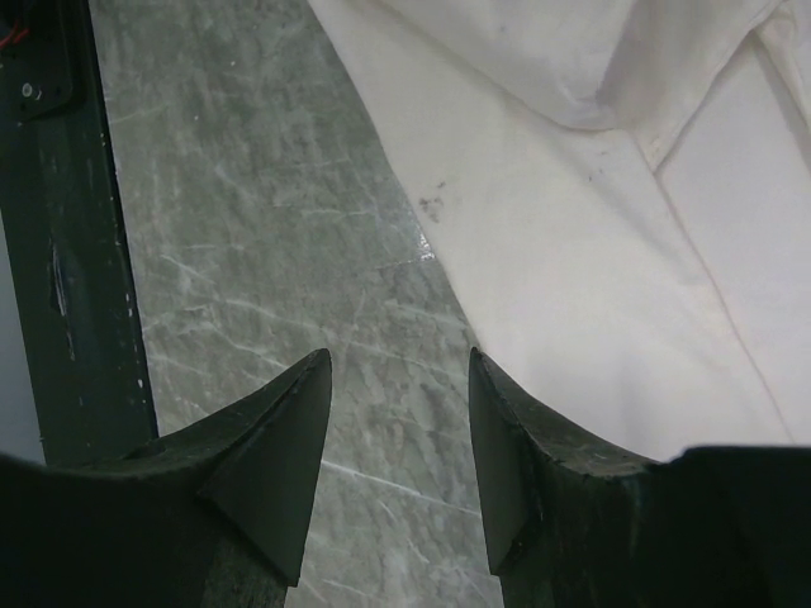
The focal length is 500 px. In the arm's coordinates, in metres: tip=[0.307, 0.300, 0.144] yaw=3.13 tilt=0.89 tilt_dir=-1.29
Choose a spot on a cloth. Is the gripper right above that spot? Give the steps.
Cloth: at (587, 256)
Where the gripper would land: (484, 329)
Gap right in the image ≈ 0.051 m
Gap up in the image ≈ 0.038 m
Image right, in the arm's axes = (cos(yaw), sin(yaw)) = (cos(3.13), sin(3.13)) = (-1.000, 0.012)
Image up, in the arm's axes = (-sin(yaw), cos(yaw)) = (-0.012, -1.000)
Move = gap right × image right + gap up × image up = 0.051 × (-1.000, 0.012) + 0.038 × (-0.012, -1.000) = (-0.051, -0.037) m
New position = tip + move = (0.307, 0.300) + (-0.051, -0.037) = (0.256, 0.263) m
Distance to move = √((-0.051)² + (-0.037)²) = 0.063 m
Lined up (within 0.02 m)? 0.063 ≥ 0.02, so no
